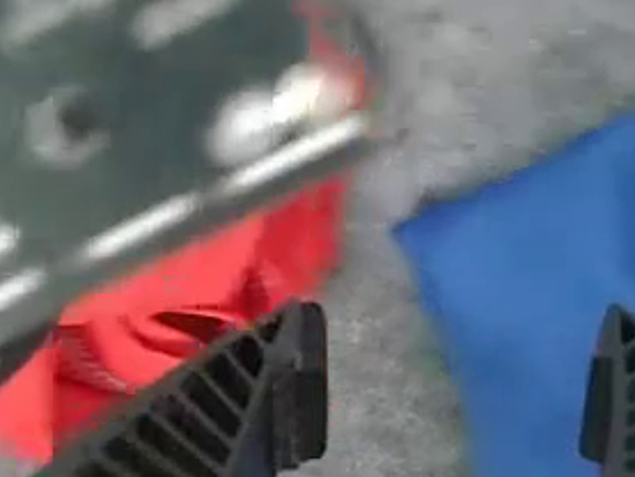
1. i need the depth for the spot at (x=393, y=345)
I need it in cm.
27.1 cm
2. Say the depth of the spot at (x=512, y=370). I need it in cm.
24.8 cm
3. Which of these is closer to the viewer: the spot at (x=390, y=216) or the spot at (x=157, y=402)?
The spot at (x=157, y=402)
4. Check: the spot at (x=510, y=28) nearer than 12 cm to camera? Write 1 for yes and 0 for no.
0
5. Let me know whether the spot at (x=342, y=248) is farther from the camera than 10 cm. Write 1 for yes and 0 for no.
1
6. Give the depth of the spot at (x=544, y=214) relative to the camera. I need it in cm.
25.1 cm
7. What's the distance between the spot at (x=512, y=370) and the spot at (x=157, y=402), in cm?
15.0 cm
